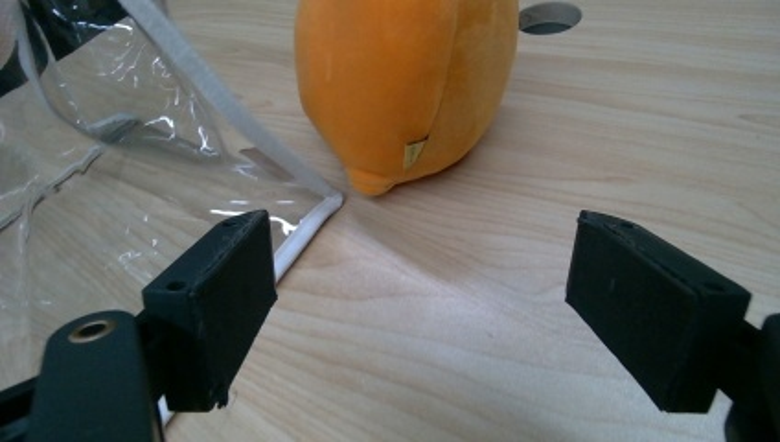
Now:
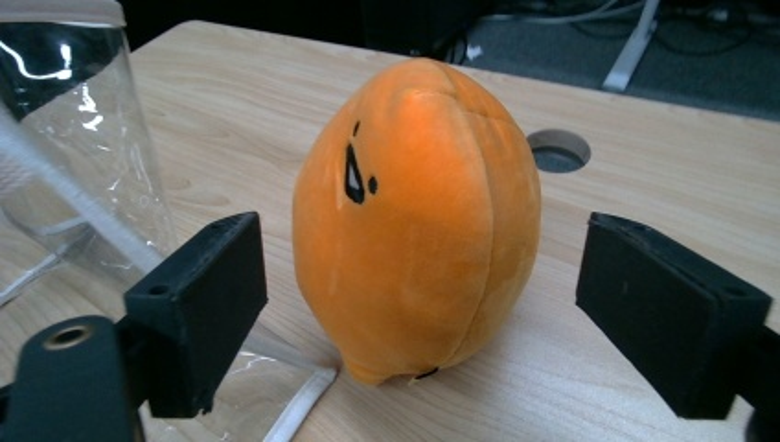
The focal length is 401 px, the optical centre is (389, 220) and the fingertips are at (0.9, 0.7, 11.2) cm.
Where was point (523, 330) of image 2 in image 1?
[500, 147]
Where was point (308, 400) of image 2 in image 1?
[318, 218]
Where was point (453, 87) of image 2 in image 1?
out of view
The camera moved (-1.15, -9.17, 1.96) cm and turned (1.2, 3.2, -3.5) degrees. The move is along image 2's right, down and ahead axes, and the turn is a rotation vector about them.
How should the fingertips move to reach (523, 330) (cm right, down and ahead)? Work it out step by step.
In image 1: (500, 147)
Lens distortion: small
Without the rotation = (500, 147) rotated by (-1.2, -3.2, 3.5) degrees = (480, 163)
Parallax in y = 163 - 330 = -167 px
Pixels from centre = 163 - 220 = -57 px
Depth = (focal length × move down - pixels from centre × move ahead) / parallax = (401 × (-9.17) - (-57) × 1.96) / (-167) = (-3677.17 - (-111.72)) / (-167) = -3565.45 / (-167) = 21.3 cm
Right of the camera = (x - centre x) × depth / focal length = (523 - 389) × 21.3 / 401 = 7.1 cm
Down from the camera = (y - centre y) × depth / focal length = (330 - 220) × 21.3 / 401 = 5.8 cm
From the fingertips = (right, down, depth) - fingertips = (7.1, 5.8, 21.3) - (0.9, 0.7, 11.2) = (6.2, 5.1, 10.1) cm
Between the fingers? no
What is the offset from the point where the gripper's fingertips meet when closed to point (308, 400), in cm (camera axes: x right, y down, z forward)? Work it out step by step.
In image 1: (318, 218)
Lens distortion: small
Without the rotation = (318, 218) rotated by (-1.2, -3.2, 3.5) degrees = (295, 221)
Parallax in y = 221 - 400 = -179 px
Pixels from centre = 221 - 220 = 1 px
Depth = (focal length × move down - pixels from centre × move ahead) / parallax = (401 × (-9.17) - 1 × 1.96) / (-179) = (-3677.17 - 1.96) / (-179) = -3679.13 / (-179) = 20.6 cm
Right of the camera = (x - centre x) × depth / focal length = (308 - 389) × 20.6 / 401 = -4.2 cm
Down from the camera = (y - centre y) × depth / focal length = (400 - 220) × 20.6 / 401 = 9.2 cm
From the fingertips = (right, down, depth) - fingertips = (-4.2, 9.2, 20.6) - (0.9, 0.7, 11.2) = (-5.1, 8.5, 9.4) cm
Between the fingers? no
